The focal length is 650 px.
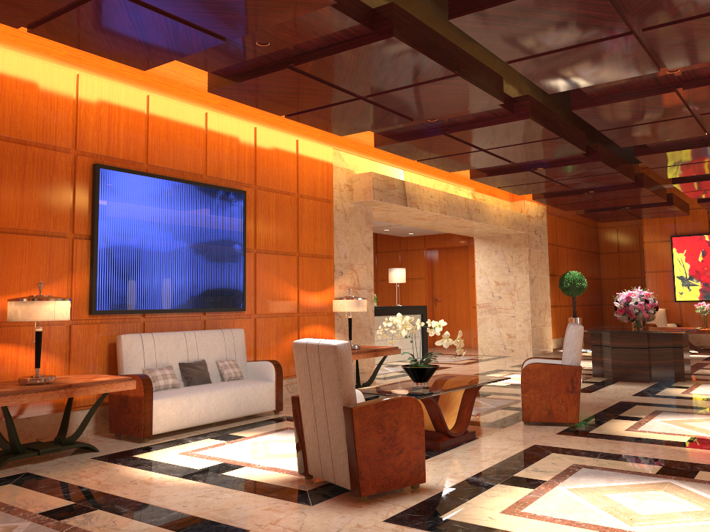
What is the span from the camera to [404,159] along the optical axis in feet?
36.2

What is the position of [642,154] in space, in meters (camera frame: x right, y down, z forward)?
(4.19, -1.63, 9.35)

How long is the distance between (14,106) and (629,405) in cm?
703

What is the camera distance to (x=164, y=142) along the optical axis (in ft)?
22.9

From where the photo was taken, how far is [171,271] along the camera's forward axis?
22.7 feet

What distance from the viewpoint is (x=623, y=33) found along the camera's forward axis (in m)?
5.08

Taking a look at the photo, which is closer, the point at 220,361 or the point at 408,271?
the point at 220,361

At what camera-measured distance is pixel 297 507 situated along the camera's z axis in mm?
3895

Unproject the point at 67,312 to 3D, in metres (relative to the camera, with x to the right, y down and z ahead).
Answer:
(-2.29, 0.37, 5.22)

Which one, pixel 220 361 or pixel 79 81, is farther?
pixel 220 361

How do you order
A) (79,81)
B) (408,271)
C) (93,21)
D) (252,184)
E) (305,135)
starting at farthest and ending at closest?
(408,271) > (305,135) > (252,184) > (79,81) > (93,21)

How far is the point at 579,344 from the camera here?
6.27 m

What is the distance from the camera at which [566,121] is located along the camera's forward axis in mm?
8474

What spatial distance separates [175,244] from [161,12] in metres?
2.91

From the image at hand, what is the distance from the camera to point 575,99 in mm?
7062

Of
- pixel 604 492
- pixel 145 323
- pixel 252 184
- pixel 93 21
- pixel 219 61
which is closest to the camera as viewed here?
pixel 604 492

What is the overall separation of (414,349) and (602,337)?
4.81 metres

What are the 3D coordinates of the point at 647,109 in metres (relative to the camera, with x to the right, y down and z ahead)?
(3.22, -1.73, 7.06)

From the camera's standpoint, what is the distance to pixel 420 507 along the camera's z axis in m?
3.85

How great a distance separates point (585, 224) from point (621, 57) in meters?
14.6

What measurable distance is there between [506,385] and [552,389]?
10.6 ft

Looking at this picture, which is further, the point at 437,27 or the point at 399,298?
the point at 399,298

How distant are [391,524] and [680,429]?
3.67 m
